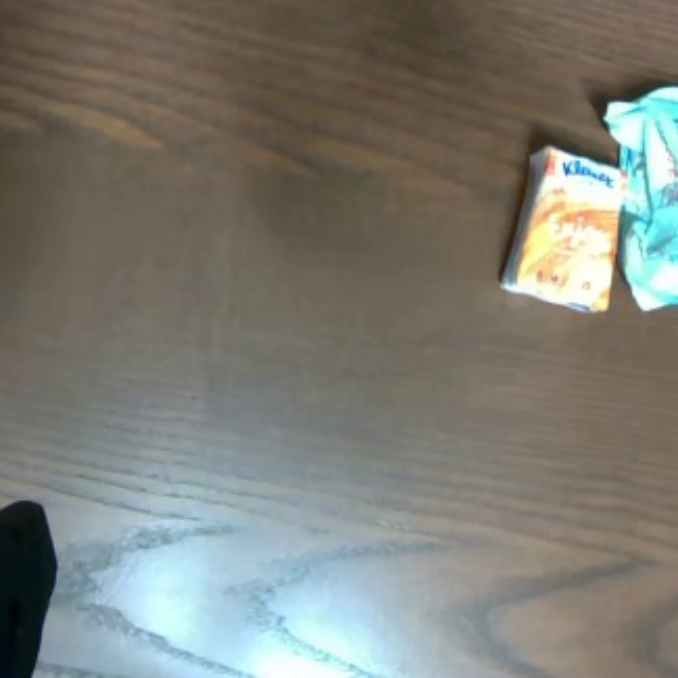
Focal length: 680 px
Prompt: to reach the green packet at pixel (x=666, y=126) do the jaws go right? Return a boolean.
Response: true

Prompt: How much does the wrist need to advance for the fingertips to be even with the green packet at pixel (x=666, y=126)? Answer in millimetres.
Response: 270 millimetres more.

